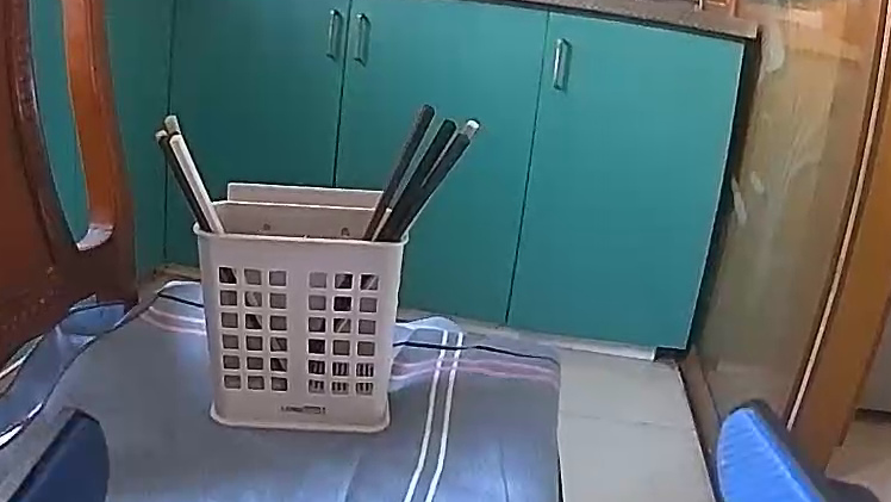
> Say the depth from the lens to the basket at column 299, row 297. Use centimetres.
49.3 centimetres.
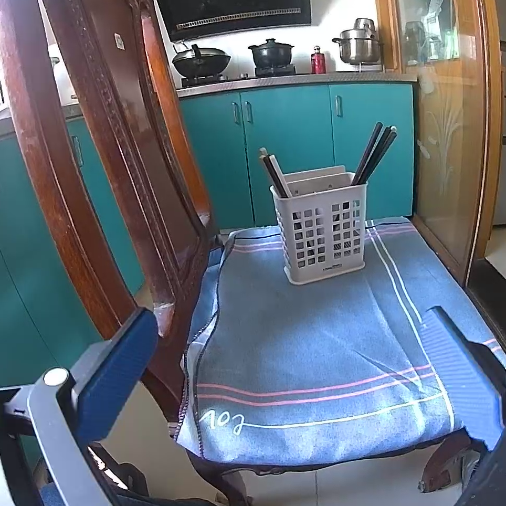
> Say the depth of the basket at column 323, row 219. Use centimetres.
49.0 centimetres.
